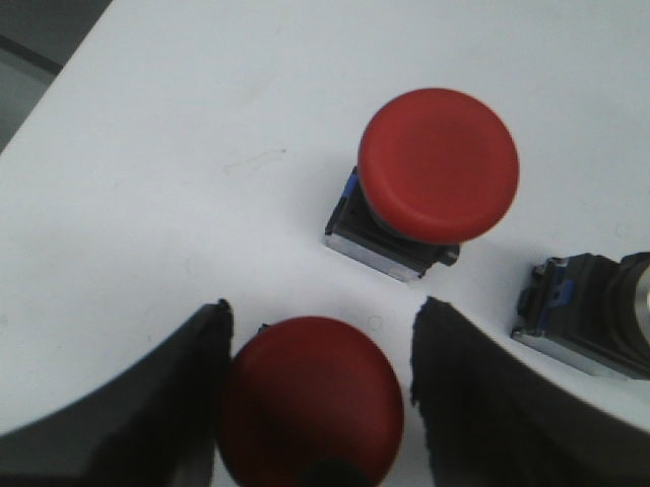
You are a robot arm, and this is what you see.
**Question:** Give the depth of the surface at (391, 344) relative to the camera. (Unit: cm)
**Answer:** The depth is 18.0cm.

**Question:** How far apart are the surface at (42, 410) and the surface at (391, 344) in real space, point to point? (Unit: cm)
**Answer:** The distance is about 11.9cm.

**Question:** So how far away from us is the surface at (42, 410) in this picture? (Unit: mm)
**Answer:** Maybe 164mm.

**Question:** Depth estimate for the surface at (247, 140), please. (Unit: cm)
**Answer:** 19.4cm or so.

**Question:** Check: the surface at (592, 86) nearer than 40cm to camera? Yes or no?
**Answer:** yes

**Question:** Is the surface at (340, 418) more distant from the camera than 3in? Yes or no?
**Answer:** yes

